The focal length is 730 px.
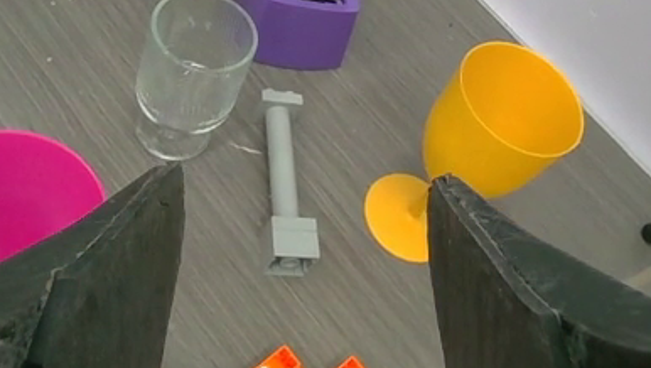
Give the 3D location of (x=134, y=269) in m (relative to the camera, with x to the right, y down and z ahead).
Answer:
(-0.029, 0.013, 0.111)

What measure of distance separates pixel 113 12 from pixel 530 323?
1.804 feet

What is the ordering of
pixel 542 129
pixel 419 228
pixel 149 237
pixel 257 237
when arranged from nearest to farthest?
pixel 149 237 < pixel 542 129 < pixel 257 237 < pixel 419 228

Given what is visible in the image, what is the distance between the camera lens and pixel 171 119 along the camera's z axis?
1.563ft

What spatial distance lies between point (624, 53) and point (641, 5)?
49 mm

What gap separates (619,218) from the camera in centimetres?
65.2

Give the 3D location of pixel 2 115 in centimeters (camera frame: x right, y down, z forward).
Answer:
(-22.3, -4.7, 49.6)

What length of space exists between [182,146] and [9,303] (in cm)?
43.3

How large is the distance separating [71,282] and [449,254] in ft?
0.201

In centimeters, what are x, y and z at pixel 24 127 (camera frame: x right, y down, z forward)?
(-20.8, -3.9, 49.8)

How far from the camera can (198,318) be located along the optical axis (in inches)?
18.77

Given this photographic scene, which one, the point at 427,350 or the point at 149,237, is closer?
the point at 149,237

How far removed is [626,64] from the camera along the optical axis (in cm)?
68.6

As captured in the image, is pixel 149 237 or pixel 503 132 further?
pixel 503 132

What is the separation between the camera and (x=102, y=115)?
1.714ft

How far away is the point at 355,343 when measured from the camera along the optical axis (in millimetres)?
506

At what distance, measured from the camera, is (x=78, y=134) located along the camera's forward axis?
50.9cm

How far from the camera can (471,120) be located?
41.9 cm

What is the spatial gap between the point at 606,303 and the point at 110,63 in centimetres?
51.5

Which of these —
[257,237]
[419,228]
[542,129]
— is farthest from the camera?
[419,228]

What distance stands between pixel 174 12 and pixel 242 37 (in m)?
0.046

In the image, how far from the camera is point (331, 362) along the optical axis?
19.44 inches

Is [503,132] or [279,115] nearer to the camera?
[503,132]
